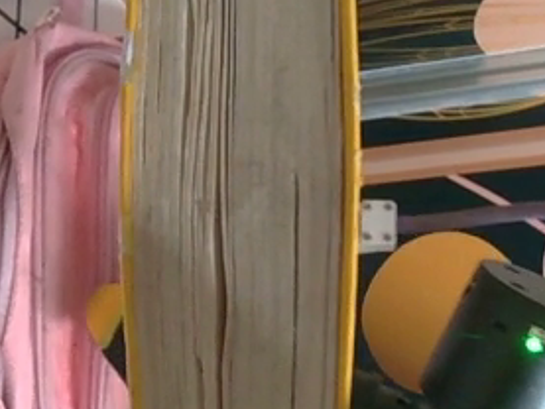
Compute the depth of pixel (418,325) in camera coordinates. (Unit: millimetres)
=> Its depth is about 843 mm.
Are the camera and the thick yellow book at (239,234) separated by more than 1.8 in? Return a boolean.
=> true
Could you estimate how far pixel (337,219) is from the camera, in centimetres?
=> 5.9 cm.
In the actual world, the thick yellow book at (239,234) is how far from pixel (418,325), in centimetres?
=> roughly 81.1 cm
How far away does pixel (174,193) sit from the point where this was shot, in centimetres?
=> Somewhere near 5.9 cm.
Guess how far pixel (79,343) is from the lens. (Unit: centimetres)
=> 35.8 cm from the camera.
